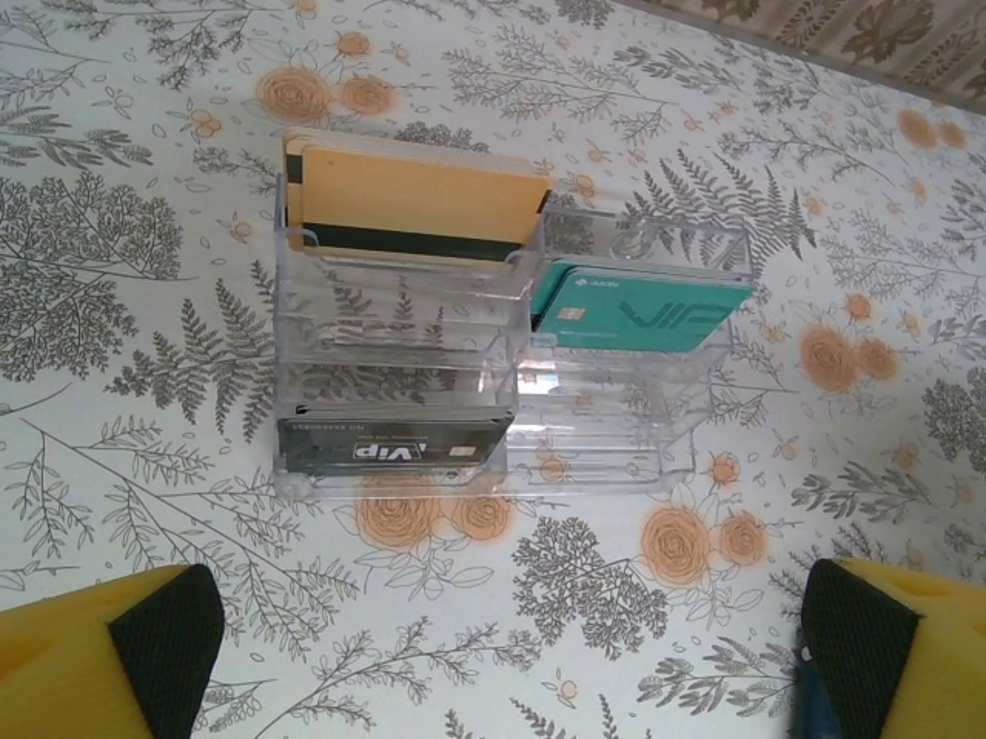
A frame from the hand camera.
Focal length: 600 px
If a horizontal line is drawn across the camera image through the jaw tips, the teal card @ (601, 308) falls above it.
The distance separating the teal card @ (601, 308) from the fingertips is 17.9 cm.
